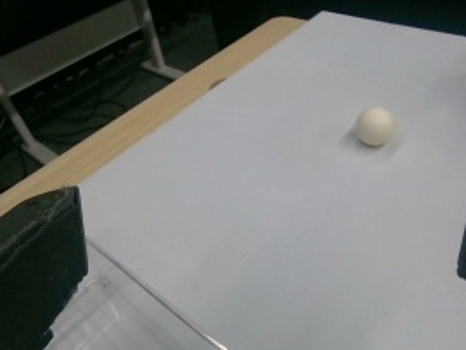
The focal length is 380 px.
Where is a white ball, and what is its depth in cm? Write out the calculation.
Location: (376, 126)
Edges: (360, 140), (389, 111)
Size in pixels = sqrt((389 - 360)^2 + (140 - 111)^2) = 41 px
Actual size ≈ 4.0 cm
Distance = focal length * actual size / size in pixels = 380 * 4.0 / 41 = 37.1 cm
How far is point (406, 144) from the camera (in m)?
0.412
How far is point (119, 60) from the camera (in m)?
2.226
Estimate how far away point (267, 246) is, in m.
0.341
